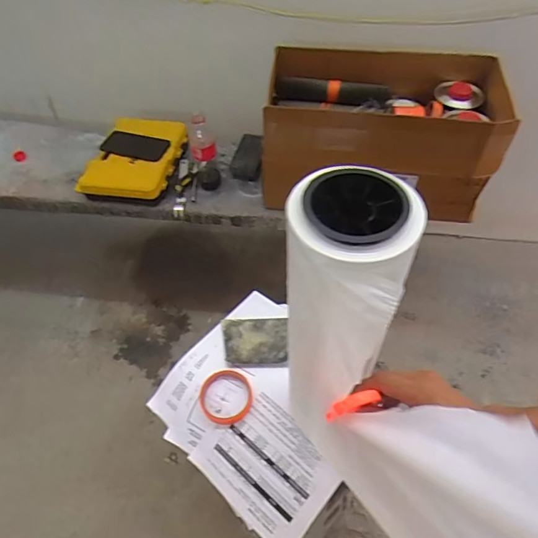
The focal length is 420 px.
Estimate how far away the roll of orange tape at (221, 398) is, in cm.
70.4
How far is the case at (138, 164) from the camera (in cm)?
103.5
